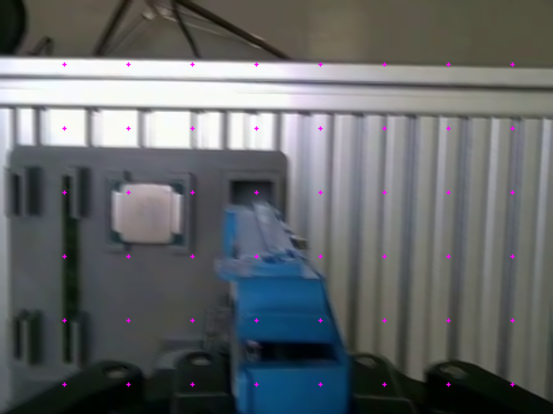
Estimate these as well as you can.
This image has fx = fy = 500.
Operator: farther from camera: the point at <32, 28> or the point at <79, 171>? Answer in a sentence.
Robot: That would be the point at <32, 28>.
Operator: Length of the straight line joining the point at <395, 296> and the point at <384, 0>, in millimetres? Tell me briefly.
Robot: 974 mm or so.
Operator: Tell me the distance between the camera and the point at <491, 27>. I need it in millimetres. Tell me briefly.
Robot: Close to 1216 mm.
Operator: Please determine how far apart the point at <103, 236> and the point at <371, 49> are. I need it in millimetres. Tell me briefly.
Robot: Roughly 985 mm.
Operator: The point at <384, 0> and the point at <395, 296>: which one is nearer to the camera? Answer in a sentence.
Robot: The nearer one is the point at <395, 296>.
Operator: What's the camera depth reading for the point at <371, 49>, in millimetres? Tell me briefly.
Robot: 1190 mm, roughly.
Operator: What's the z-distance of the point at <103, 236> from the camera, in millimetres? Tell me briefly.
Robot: Approximately 361 mm.
